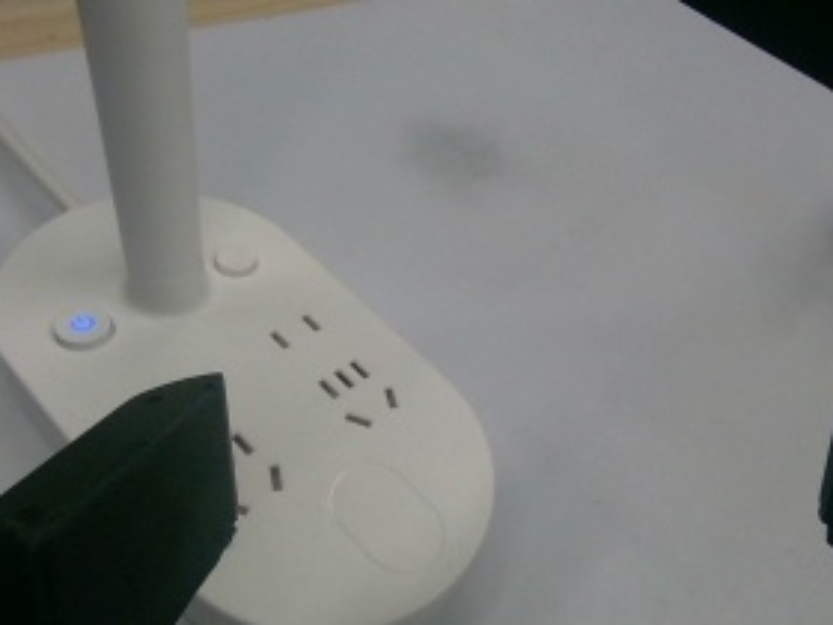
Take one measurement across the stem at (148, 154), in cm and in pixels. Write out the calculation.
Physical size ≈ 2.1 cm
Endpoints: (109, 157), (195, 151)
Apparent size = √((195 − 109)² + (157 − 151)²) = 86 px
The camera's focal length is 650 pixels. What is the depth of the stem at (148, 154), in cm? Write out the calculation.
Distance from the camera = focal length × physical size / apparent size = 650 × 2.1 / 86 = 15.9 cm
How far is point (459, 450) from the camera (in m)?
0.198
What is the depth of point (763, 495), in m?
0.259
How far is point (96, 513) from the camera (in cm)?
6.3
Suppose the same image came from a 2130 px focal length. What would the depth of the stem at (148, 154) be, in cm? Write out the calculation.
Distance from the camera = focal length × physical size / apparent size = 2130 × 2.1 / 86 = 52.0 cm
